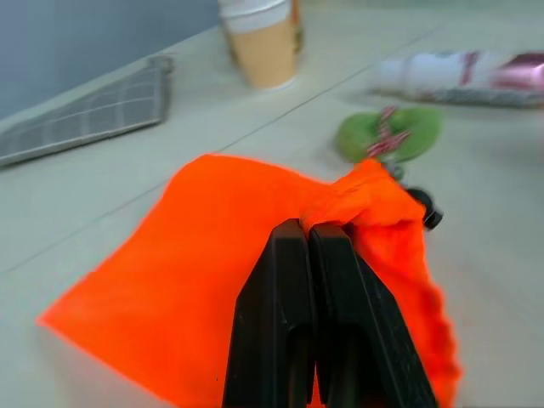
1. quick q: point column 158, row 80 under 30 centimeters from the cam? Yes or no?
No.
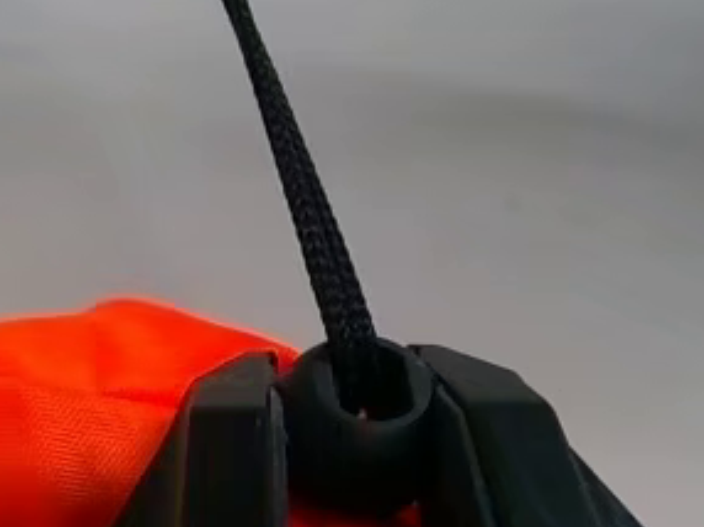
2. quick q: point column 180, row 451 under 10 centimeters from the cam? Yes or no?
Yes.
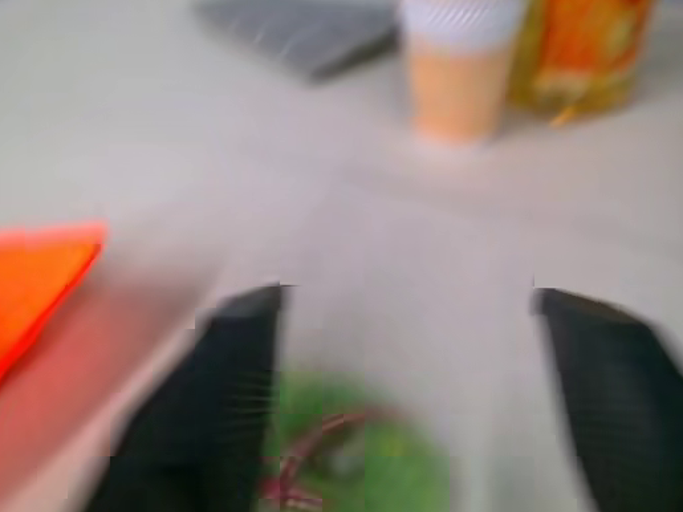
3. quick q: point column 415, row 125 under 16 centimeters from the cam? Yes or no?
No.
